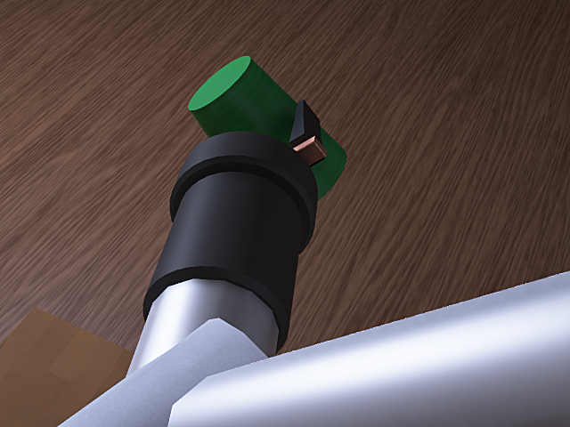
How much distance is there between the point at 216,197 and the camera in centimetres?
32.5

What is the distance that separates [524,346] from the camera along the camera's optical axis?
0.507 feet

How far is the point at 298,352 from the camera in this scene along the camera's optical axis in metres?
0.208

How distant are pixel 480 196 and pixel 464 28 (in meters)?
1.007

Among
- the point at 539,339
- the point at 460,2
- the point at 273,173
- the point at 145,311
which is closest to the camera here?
the point at 539,339

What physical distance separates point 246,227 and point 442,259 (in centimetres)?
176.7

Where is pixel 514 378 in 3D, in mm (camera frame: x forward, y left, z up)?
(153, -52, -38)

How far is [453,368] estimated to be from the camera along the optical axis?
16.3cm

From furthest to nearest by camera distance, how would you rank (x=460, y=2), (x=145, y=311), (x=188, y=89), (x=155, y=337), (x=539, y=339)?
(x=460, y=2) > (x=188, y=89) > (x=145, y=311) > (x=155, y=337) > (x=539, y=339)

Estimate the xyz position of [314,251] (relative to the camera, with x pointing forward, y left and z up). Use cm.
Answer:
(203.7, -9.0, -11.5)

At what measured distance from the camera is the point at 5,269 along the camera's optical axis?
2022mm

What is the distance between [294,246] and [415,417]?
6.69 inches

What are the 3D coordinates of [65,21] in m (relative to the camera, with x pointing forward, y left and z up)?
(2.978, 0.971, 0.849)

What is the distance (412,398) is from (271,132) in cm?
25.9

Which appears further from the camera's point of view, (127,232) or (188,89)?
(188,89)

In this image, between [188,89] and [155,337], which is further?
[188,89]

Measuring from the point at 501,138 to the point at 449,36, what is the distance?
655 millimetres

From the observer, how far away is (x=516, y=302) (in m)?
0.166

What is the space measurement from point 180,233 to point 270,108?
0.404 feet

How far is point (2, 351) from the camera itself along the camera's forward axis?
0.743 m

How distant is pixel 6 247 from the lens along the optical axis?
208.0cm

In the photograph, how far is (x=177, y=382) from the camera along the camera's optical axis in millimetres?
229

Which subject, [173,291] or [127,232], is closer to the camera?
[173,291]
